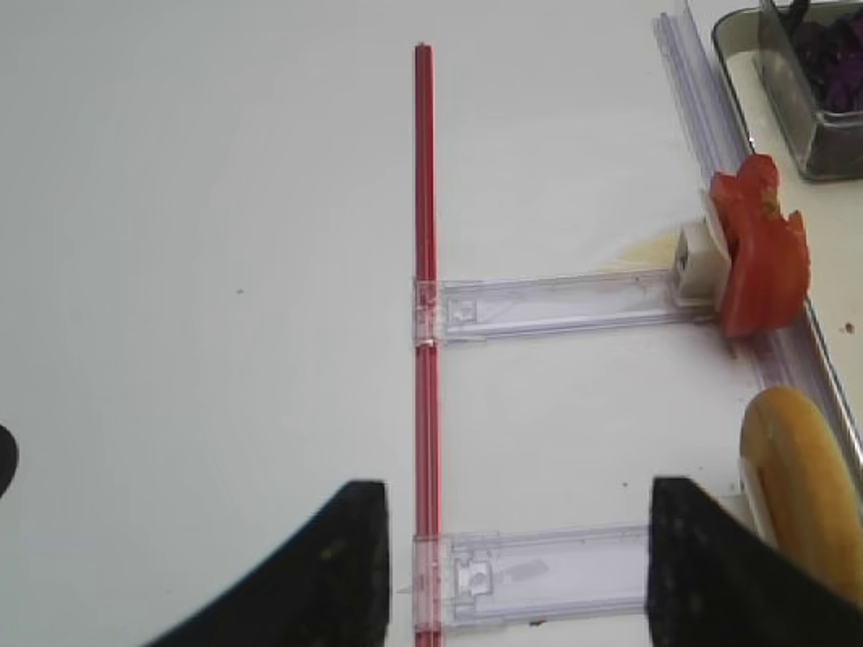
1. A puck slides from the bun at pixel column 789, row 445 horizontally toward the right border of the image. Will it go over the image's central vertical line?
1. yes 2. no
2
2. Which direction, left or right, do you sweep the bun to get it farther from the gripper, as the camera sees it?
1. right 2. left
1
